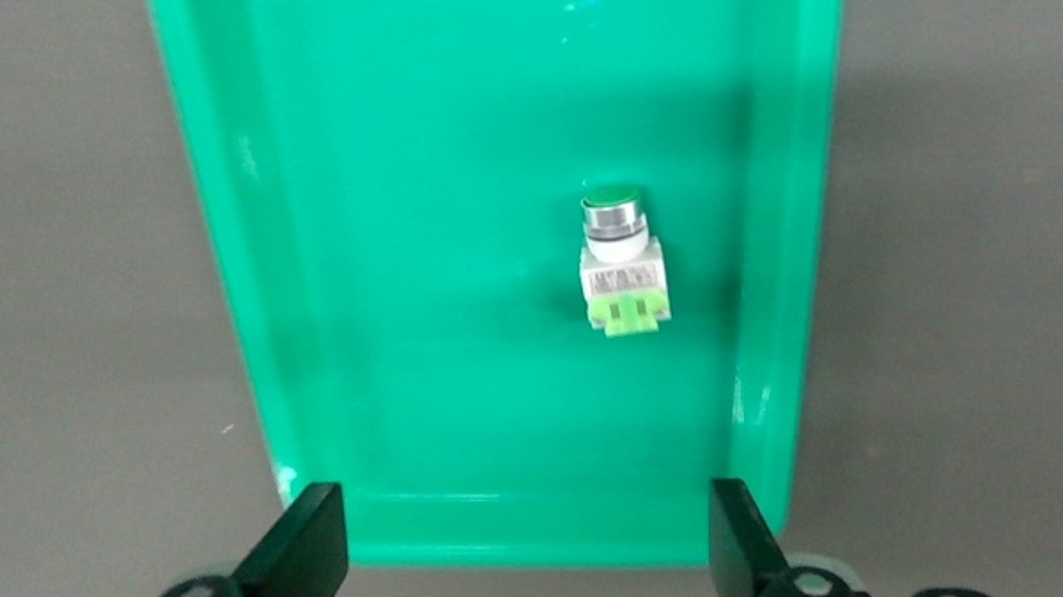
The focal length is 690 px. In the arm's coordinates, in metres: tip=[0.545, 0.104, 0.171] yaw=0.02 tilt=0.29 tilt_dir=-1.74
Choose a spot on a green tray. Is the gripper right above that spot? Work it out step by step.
Green tray: at (415, 61)
Where the gripper would land: (570, 263)
Error right in the picture: about -0.065 m
Error up in the picture: about 0.094 m
Picture right, in the arm's axes = (cos(yaw), sin(yaw)) = (cos(0.02), sin(0.02)) = (1.000, 0.020)
Picture up, in the arm's axes = (-sin(yaw), cos(yaw)) = (-0.020, 1.000)
Move = error right * picture right + error up * picture up = -0.065 * (1.000, 0.020) + 0.094 * (-0.020, 1.000) = (-0.067, 0.093) m
New position = tip + move = (0.545, 0.104) + (-0.067, 0.093) = (0.478, 0.197) m
Distance to move = sqrt((-0.067)^2 + 0.093^2) = 0.115 m
Lined up (within 0.02 m)? 0.115 >= 0.02, so no
